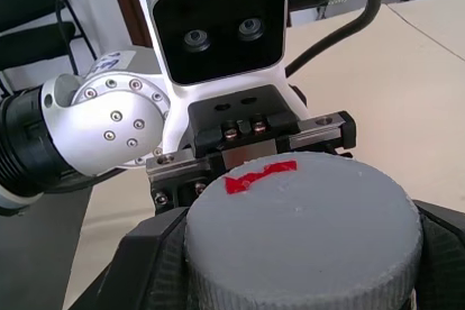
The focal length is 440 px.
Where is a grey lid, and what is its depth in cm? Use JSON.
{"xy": [307, 254], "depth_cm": 8.0}
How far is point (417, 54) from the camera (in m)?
0.507
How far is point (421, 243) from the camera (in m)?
0.084
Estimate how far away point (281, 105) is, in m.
0.162
